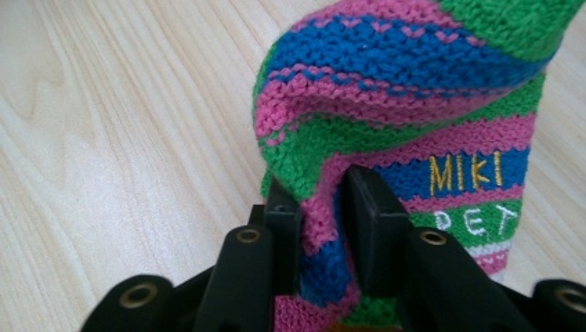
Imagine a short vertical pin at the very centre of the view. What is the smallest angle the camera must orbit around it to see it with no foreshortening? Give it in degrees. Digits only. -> 75
